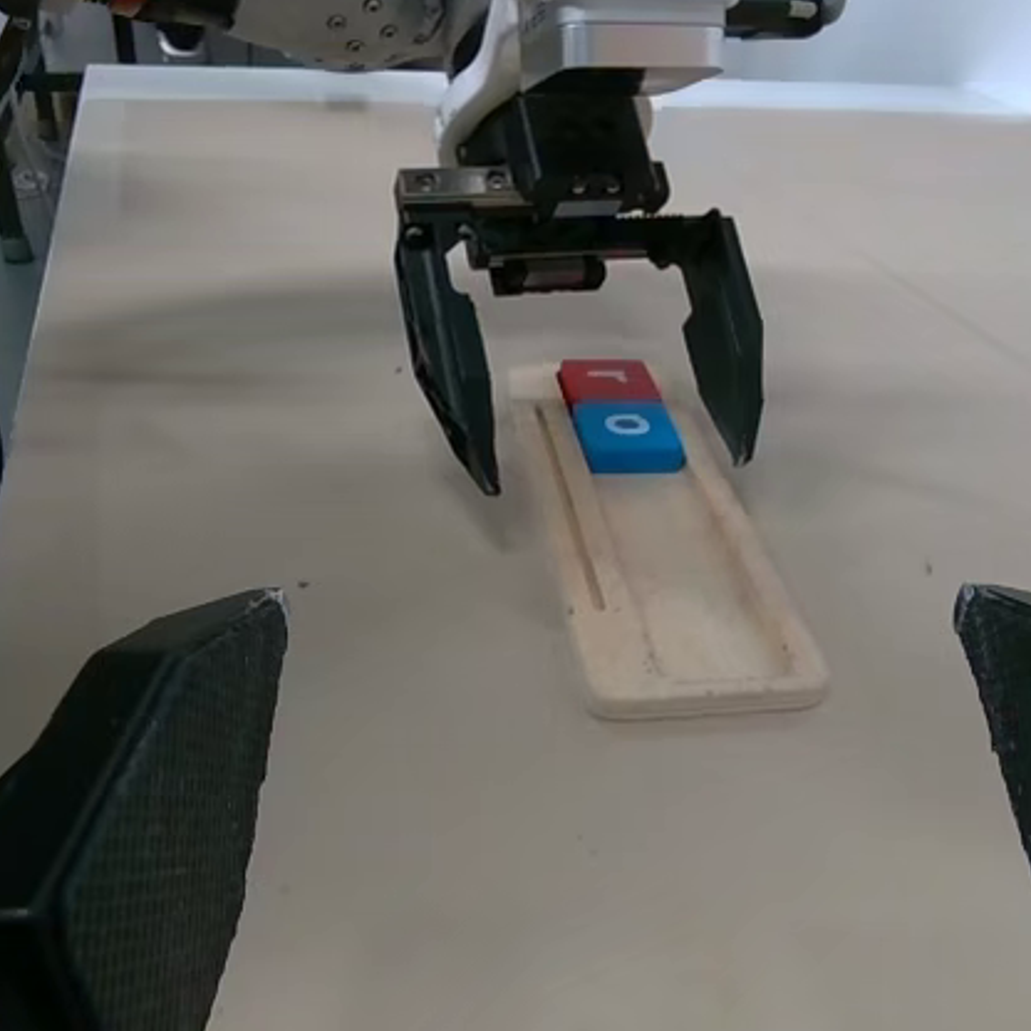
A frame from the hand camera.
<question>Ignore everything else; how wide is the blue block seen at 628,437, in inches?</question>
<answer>Something like 1.2 inches.</answer>
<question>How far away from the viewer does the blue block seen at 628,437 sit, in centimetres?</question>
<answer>29.9 centimetres.</answer>
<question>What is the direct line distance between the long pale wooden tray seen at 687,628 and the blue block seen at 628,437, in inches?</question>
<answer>The distance is about 3.1 inches.</answer>
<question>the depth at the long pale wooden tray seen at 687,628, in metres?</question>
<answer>0.241 metres or so.</answer>
